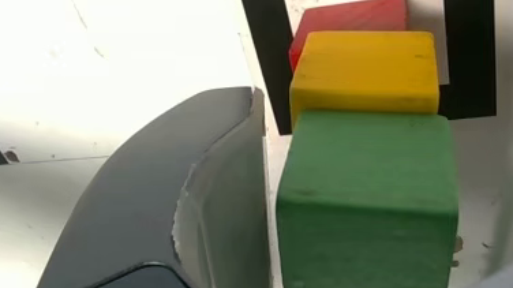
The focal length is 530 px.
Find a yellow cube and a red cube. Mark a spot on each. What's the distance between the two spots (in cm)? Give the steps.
Yellow cube: at (351, 70), depth ≈ 15.2 cm
Red cube: at (385, 12), depth ≈ 19.8 cm
Gap in the image plane ≈ 3.4 cm
Depth gap = 19.8 - 15.2 = 4.6 cm
Distance = √(gap in the image plane² + depth gap²) = √(3.4² + 4.6²) = 5.7 cm
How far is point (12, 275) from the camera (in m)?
0.386
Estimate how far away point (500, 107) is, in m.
0.226
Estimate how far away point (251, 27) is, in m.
0.229
